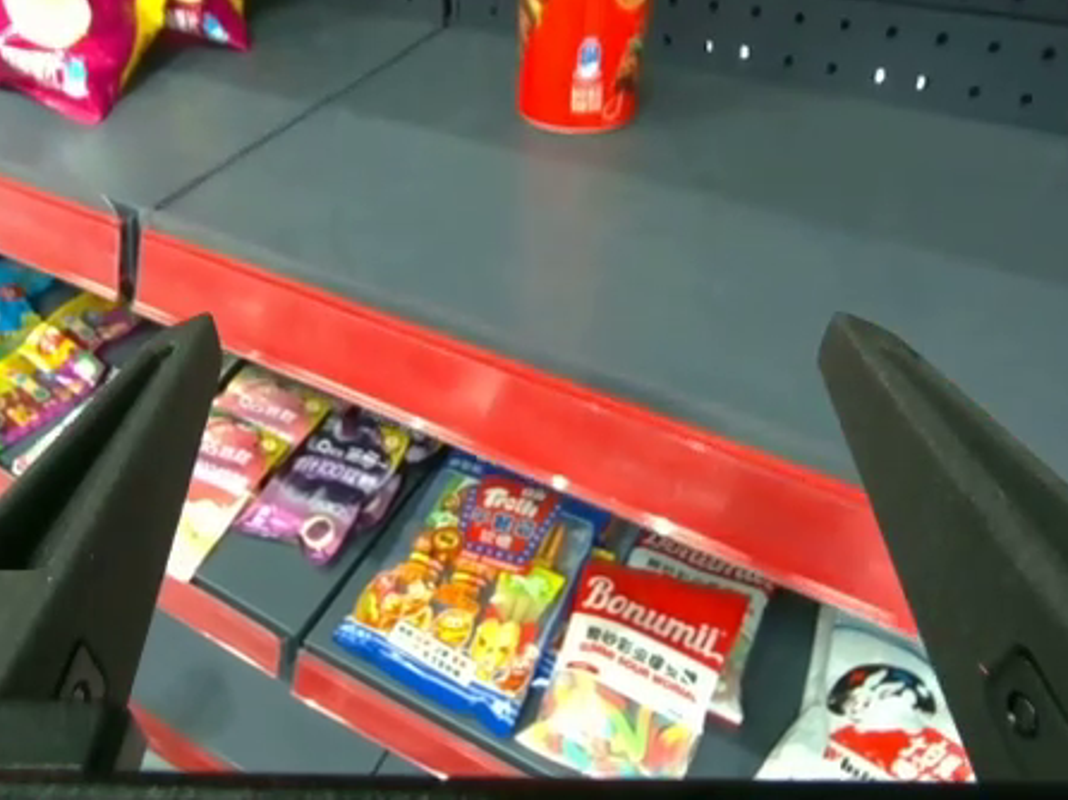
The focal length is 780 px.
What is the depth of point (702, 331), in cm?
29.9
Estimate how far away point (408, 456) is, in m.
0.791
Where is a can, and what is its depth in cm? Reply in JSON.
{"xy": [583, 32], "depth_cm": 38.2}
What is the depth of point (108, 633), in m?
0.084
